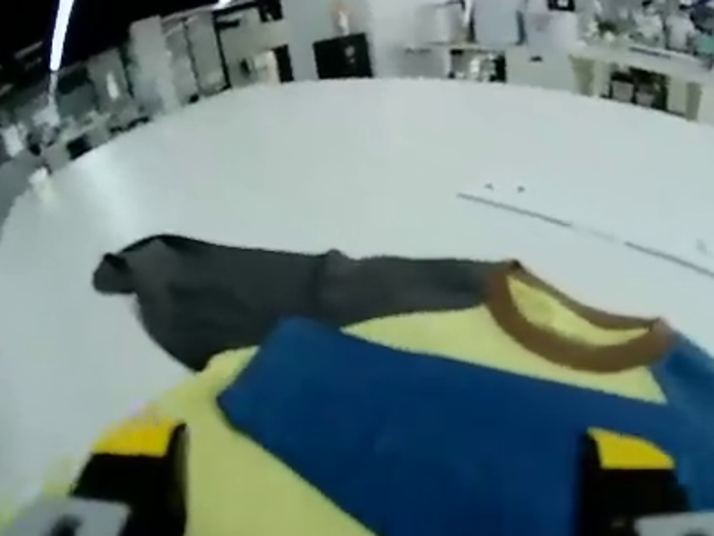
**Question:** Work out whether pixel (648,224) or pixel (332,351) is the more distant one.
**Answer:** Pixel (648,224)

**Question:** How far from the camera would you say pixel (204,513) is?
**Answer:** ~14.8 centimetres

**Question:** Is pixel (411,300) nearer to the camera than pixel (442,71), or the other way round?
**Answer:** Pixel (411,300)

